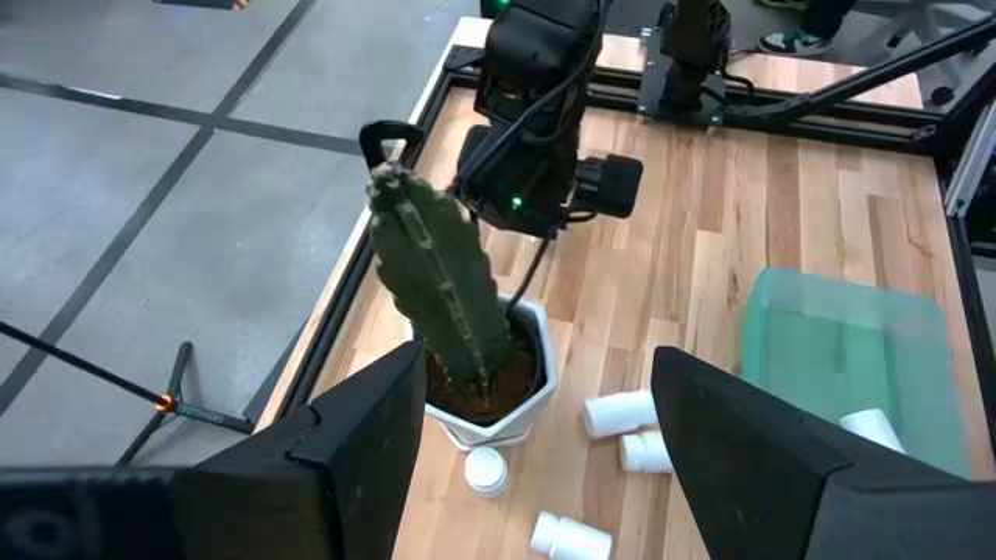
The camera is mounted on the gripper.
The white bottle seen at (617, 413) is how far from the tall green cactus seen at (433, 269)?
30.6 cm
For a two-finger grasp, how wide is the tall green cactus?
6.3 cm
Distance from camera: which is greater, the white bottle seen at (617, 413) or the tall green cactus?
The white bottle
